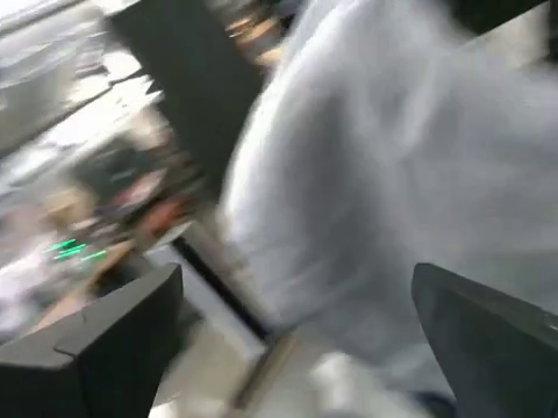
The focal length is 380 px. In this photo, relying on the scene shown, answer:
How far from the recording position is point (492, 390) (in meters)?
0.08

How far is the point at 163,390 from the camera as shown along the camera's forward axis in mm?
2433

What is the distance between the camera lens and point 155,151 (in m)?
3.23

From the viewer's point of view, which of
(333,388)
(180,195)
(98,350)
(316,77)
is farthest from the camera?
(180,195)

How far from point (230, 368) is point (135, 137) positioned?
2.07 m

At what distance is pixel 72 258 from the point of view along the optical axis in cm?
271.1

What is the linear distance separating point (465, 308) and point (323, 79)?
0.392 ft

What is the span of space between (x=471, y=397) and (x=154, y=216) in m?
3.55

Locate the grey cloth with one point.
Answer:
(414, 199)

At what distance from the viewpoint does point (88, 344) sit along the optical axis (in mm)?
60

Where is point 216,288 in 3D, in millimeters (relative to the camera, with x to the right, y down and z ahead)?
(-248, 315, 1480)

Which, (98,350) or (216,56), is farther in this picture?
(216,56)

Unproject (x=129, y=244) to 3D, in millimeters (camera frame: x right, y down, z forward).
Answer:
(-1130, 268, 2796)

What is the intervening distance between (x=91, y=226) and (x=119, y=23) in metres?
1.92

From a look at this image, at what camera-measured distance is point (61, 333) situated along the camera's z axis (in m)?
0.06

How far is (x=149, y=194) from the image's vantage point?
321.1 centimetres

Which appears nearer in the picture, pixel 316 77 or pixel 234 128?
pixel 316 77

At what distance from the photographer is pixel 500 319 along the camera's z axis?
7.4 centimetres
